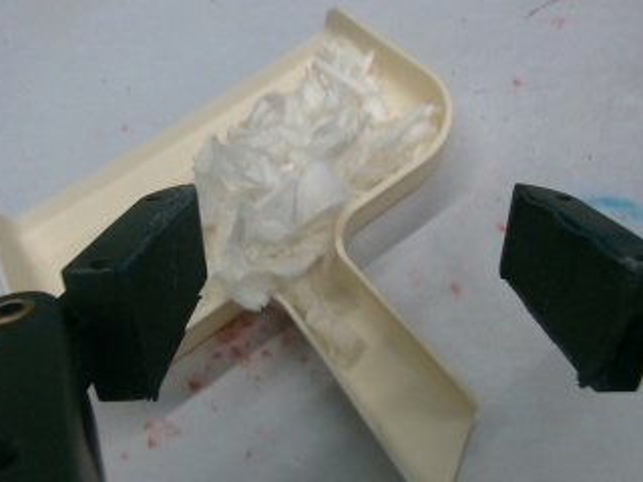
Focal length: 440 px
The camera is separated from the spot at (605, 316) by 0.08 meters.
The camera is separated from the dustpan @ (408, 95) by 0.18 meters.
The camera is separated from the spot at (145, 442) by 0.14 meters.
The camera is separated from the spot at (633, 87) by 0.17 meters.
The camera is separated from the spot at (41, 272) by 0.18 meters.
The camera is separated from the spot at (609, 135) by 0.16 meters.
